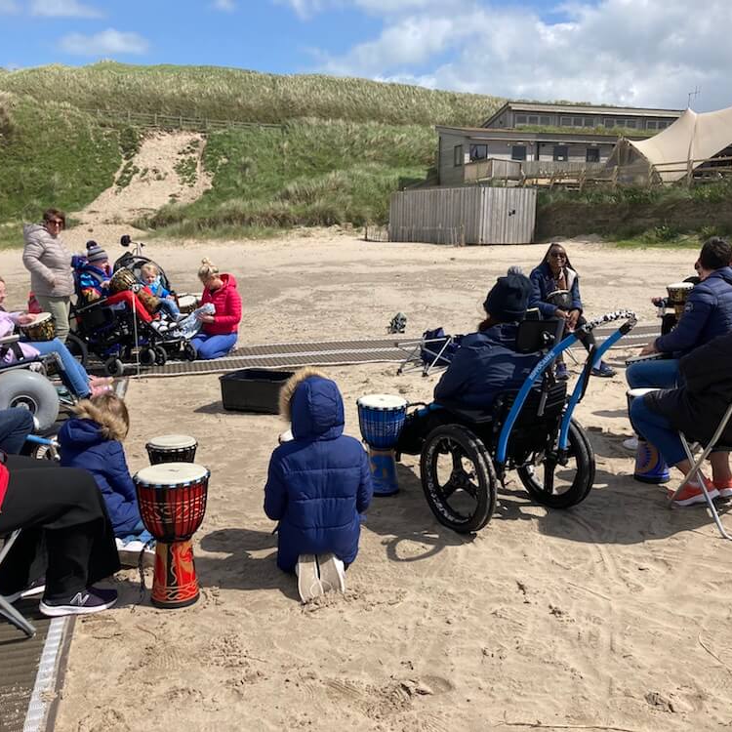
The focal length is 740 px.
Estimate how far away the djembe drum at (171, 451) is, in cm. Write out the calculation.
Opposite edges: (145, 449), (197, 447)
Real size ≈ 28.0 cm
Size in pixels = √((197 - 145)² + (449 - 447)²) = 52 px
Distance = focal length · real size / size in pixels = 740 · 28.0 / 52 = 398.5 cm
